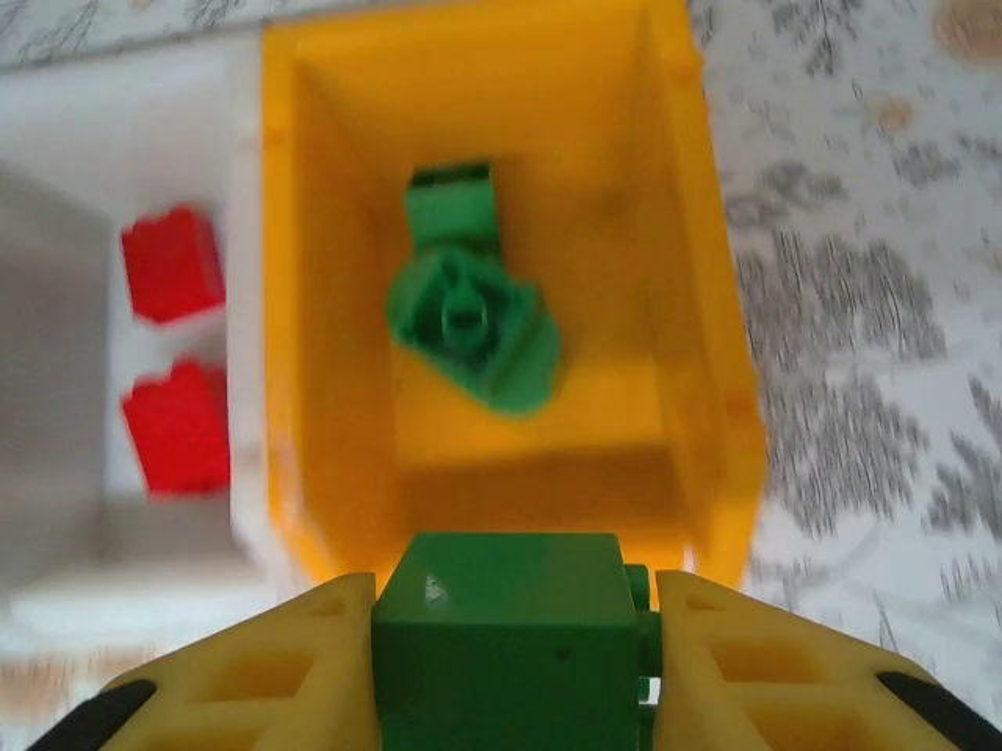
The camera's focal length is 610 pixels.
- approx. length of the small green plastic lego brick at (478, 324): 5.8 centimeters
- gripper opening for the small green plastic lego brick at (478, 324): 3.4 centimeters
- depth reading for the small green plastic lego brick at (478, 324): 17.6 centimeters
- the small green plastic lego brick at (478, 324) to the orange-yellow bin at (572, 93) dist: 8.3 centimeters
